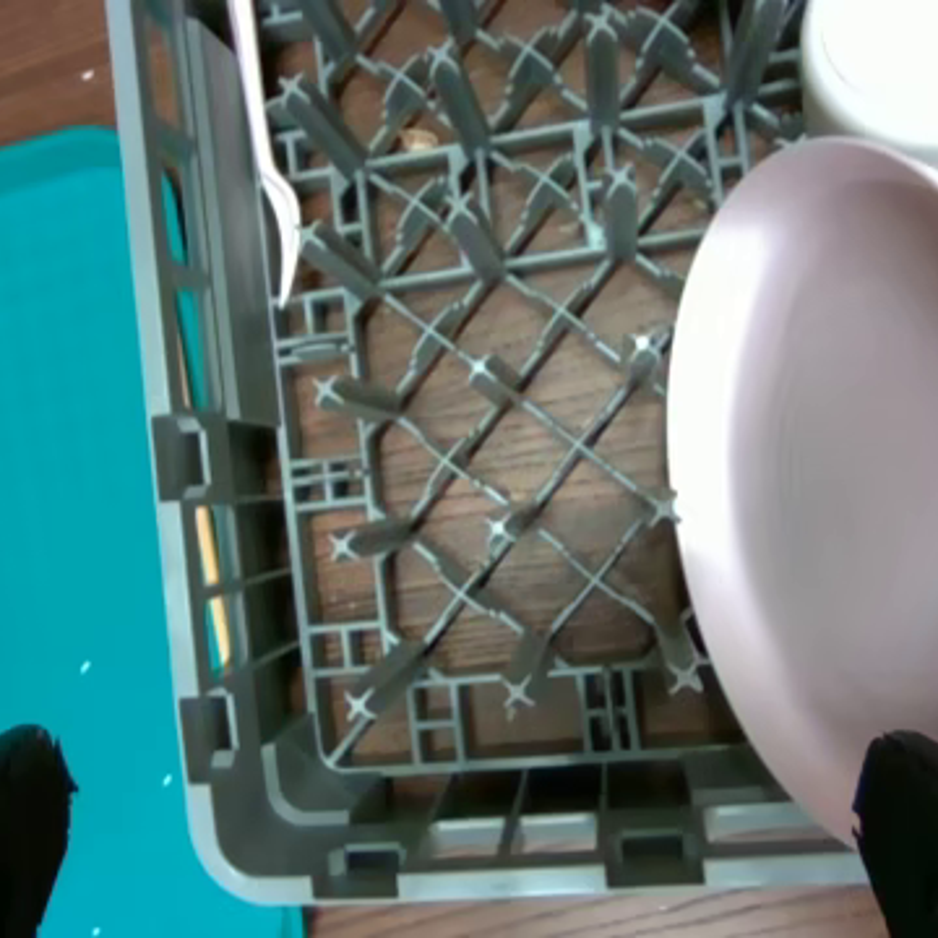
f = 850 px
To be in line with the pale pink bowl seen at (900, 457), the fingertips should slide 11.6 centimeters to the right.
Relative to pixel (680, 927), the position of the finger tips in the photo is higher.
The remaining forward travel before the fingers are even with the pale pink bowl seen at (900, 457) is 13.3 centimeters.
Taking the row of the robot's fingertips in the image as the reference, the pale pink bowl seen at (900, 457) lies above it.
